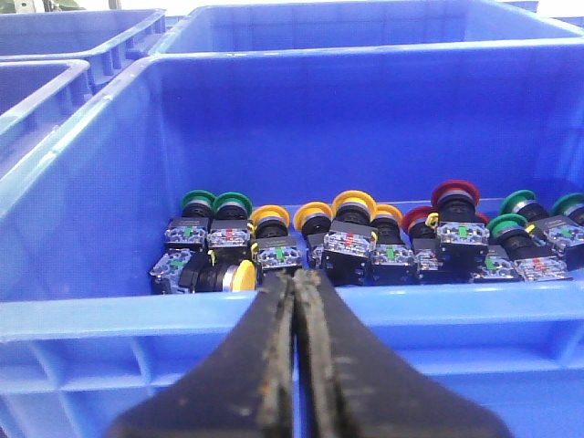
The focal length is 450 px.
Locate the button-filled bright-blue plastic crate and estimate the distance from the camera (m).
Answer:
(83, 315), 0.133 m

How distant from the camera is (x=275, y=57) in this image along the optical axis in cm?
39.6

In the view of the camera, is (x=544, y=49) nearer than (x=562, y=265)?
No

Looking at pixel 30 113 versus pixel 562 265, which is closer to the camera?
pixel 30 113

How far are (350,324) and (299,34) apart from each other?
0.665 metres

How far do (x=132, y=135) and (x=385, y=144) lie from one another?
23.7 cm

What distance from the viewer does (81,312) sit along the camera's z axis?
13.4 centimetres

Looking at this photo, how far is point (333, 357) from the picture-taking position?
0.240 feet

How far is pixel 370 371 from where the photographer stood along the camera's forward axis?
0.069 metres

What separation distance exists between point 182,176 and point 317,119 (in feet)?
0.463

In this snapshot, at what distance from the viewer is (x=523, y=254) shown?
35.9cm

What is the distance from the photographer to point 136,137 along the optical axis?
34.2 cm

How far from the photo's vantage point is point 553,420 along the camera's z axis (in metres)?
0.175

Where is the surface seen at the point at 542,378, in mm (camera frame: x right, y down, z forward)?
(88, 63, 158)

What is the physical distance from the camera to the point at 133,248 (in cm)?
32.1

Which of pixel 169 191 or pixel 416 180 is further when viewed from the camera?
pixel 416 180

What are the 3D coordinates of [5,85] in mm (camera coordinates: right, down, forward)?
(-252, -99, 396)

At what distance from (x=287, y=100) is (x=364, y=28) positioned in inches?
13.59
